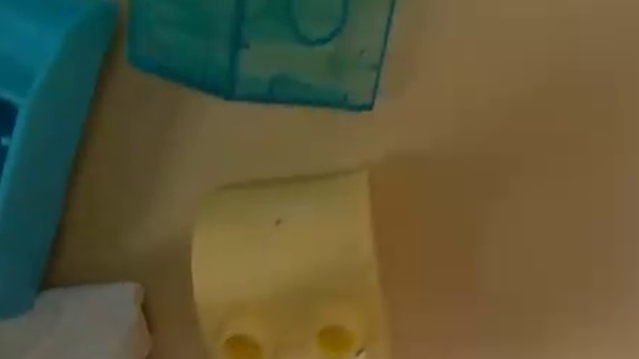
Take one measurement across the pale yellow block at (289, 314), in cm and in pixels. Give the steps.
True span ≈ 3.5 cm
Endpoints: (203, 326), (383, 302)
Span in the image = √((383 − 203)² + (326 − 302)²) = 182 px
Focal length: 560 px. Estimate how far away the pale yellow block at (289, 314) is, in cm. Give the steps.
Depth = focal length × true span ÷ span in the image = 560 × 3.5 ÷ 182 = 10.8 cm
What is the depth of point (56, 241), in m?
0.120
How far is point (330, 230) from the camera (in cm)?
10.6
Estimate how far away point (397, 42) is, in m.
0.105
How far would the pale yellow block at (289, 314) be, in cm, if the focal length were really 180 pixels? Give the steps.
Depth = focal length × true span ÷ span in the image = 180 × 3.5 ÷ 182 = 3.5 cm
